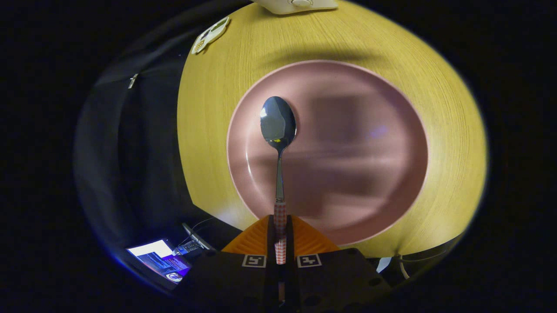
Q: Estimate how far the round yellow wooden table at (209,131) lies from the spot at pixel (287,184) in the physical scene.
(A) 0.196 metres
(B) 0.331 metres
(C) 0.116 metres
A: A
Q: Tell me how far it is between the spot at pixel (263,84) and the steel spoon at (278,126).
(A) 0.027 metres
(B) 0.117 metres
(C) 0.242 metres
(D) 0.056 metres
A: D
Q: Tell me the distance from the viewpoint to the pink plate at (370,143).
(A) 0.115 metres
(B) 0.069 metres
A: A
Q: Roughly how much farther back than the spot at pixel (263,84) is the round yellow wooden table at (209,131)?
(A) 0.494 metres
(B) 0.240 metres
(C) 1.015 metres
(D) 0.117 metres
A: D
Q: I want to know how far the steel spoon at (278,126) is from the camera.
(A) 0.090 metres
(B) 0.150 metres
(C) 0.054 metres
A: B
